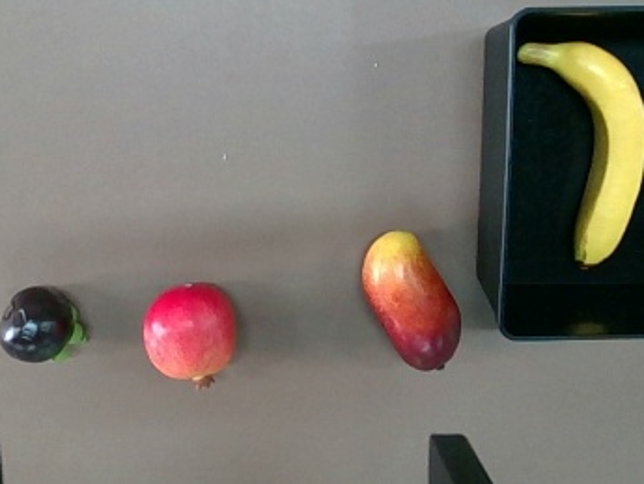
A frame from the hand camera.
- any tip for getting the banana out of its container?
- Come in from above and grip it across the middle, keeping the fingers clear of the container walls.
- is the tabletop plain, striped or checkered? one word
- Plain
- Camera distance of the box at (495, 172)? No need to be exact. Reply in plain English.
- About 0.56 m from the camera.
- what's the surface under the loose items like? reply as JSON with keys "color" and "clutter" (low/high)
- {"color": "grey-brown", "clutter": "low"}
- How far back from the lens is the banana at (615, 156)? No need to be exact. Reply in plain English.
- Around 0.59 m.
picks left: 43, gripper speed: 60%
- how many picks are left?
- 43 picks
